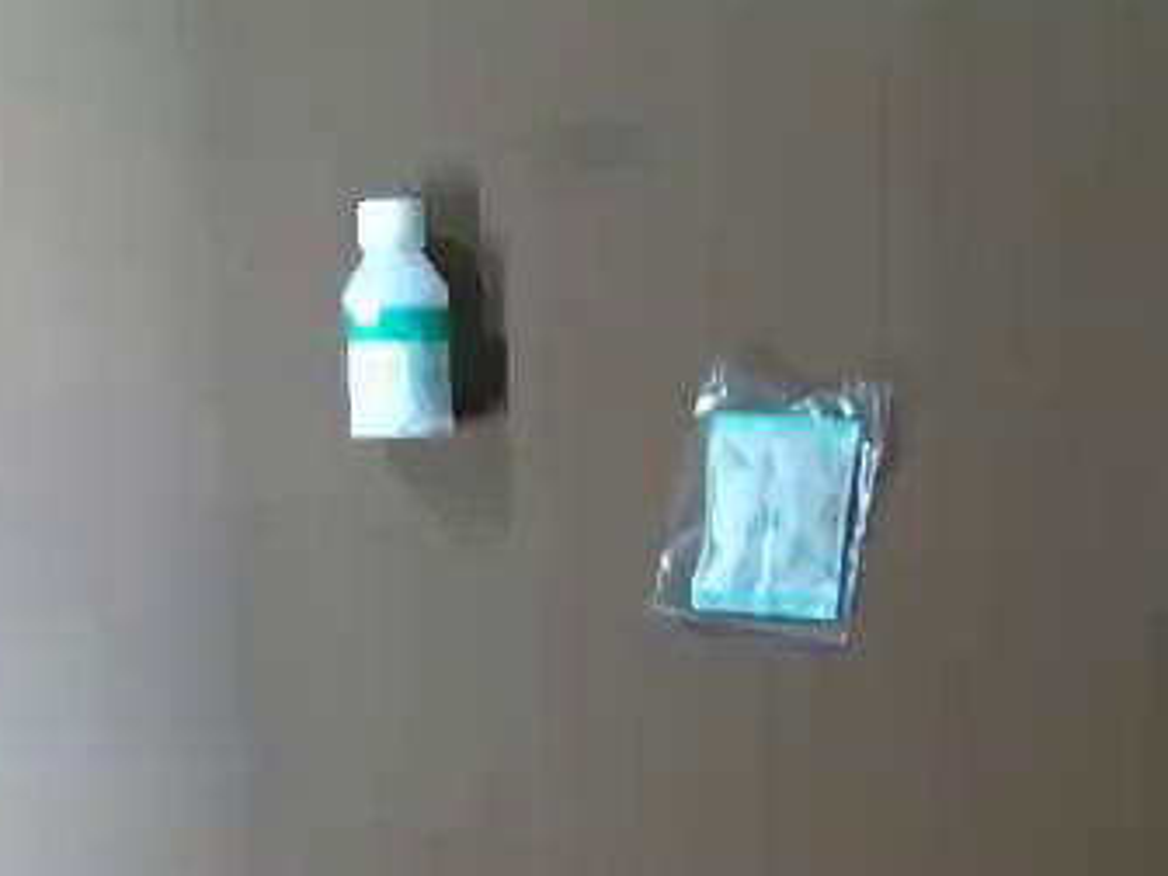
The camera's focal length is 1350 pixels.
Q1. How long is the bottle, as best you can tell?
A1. 9.9cm

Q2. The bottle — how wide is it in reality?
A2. 4.2cm

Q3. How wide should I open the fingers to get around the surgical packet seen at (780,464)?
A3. 8.5cm

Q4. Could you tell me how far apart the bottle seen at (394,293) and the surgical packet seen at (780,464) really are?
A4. 18.7cm

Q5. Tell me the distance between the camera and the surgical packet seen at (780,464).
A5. 60.2cm

